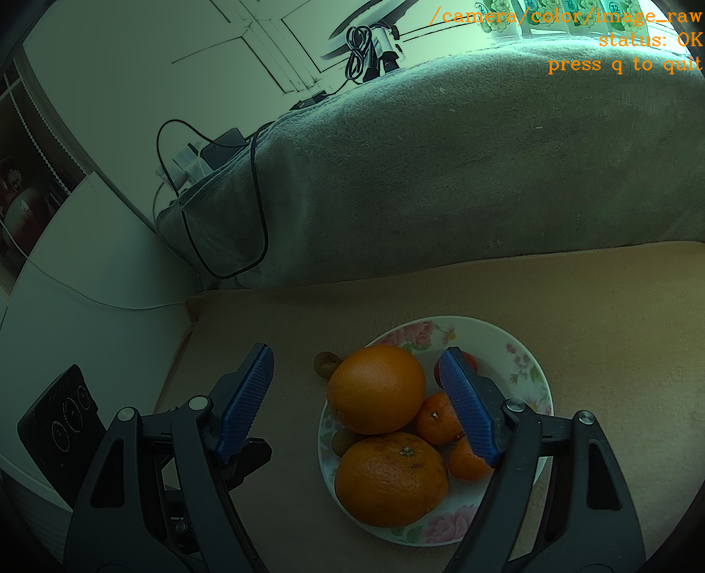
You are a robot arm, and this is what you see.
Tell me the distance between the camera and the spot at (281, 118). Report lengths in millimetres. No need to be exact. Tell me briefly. I'd say 198 mm.
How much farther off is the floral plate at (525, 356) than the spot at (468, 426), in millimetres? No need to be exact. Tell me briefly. 77 mm.
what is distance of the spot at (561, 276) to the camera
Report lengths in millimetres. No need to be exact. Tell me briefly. I'd estimate 185 mm.
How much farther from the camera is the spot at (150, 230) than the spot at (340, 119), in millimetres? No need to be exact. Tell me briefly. Close to 256 mm.
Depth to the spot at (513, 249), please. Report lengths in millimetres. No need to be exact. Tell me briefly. That's 211 mm.
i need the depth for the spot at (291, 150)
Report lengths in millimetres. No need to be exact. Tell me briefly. Close to 195 mm.
